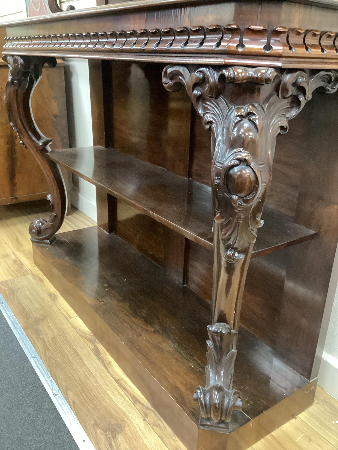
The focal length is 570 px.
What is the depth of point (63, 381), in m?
2.130
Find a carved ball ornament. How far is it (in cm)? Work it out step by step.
Position in the image: (241, 180)
Edges: (239, 196), (242, 161)
Size in pixels = sqrt((242 - 239)^2 + (196 - 161)^2) = 35 px
Real size ≈ 9.5 cm
Distance = focal length * real size / size in pixels = 570 * 9.5 / 35 = 154.7 cm
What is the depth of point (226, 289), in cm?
169.8
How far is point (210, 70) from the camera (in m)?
1.551
